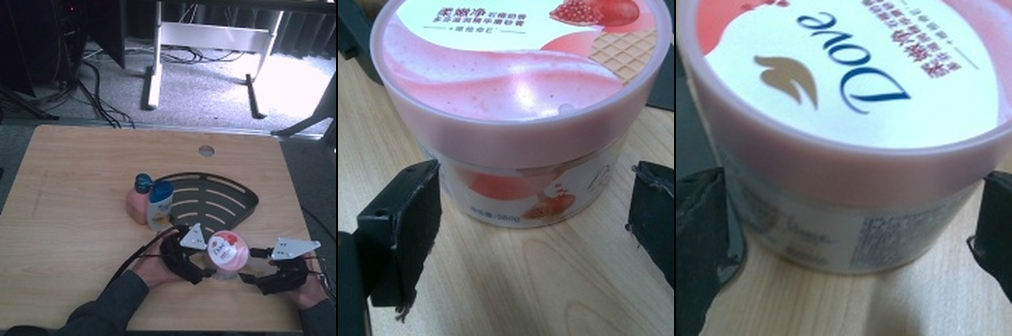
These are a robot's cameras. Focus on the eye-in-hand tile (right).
How far away does the tub at (859, 114) sit from the point where this was shot?
0.080 metres
Along the viewing direction, how far away is point (877, 127)?
0.079 metres
Guess how far point (964, 220) is from the lens.
0.147 metres
